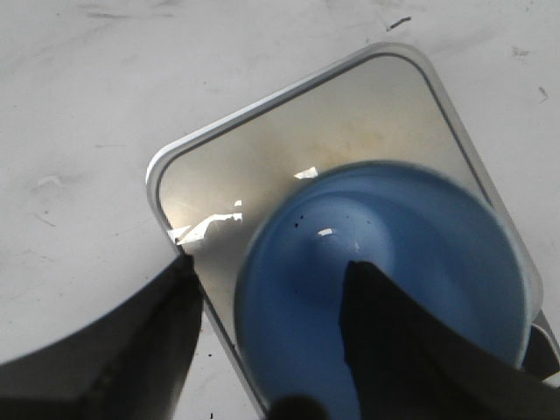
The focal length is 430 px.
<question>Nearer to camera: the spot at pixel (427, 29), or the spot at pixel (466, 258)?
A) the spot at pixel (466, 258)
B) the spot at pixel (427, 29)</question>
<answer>A</answer>
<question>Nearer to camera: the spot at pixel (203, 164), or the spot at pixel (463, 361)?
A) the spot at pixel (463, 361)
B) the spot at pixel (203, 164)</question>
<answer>A</answer>
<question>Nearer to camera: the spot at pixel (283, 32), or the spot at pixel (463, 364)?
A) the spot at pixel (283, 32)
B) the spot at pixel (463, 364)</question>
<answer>B</answer>
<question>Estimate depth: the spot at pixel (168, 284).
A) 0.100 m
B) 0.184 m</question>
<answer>A</answer>
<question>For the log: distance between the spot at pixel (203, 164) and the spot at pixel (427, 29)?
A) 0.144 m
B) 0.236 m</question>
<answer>A</answer>
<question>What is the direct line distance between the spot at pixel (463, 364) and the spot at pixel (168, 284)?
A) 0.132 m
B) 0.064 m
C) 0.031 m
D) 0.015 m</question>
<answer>B</answer>
